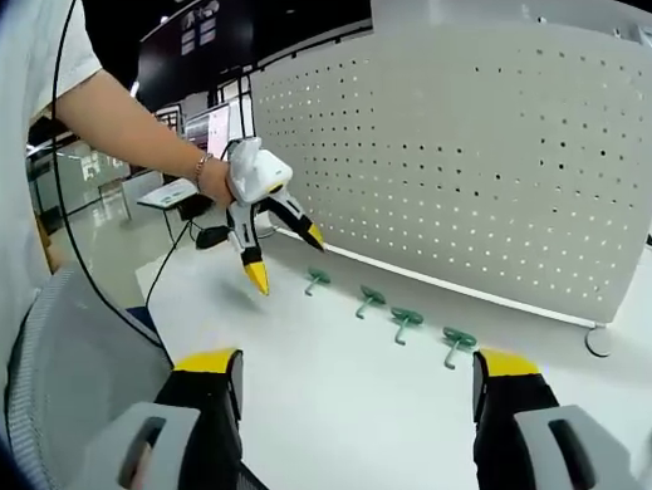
which is deeper the spot at (322, 146) or the spot at (234, 317)
A) the spot at (234, 317)
B) the spot at (322, 146)
=> B
Estimate the distance from the camera to the spot at (364, 68).
A) 63.9 cm
B) 31.5 cm
=> B
What distance separates the spot at (124, 211) from the spot at (364, 68)?
A) 701.3 cm
B) 426.8 cm
=> B
Depth estimate for the spot at (322, 192), please.
A) 69.3 cm
B) 48.2 cm
C) 23.3 cm
D) 33.5 cm
=> B
